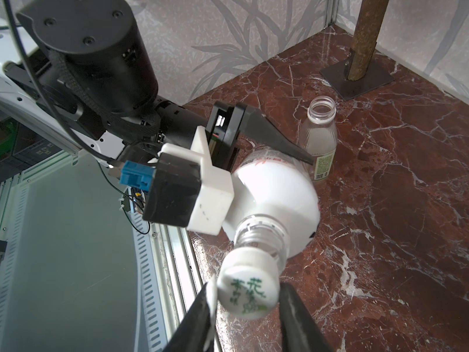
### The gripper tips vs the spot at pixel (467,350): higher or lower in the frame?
Higher

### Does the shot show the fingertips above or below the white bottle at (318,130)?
Below

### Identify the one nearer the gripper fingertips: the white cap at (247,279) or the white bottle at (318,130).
The white cap

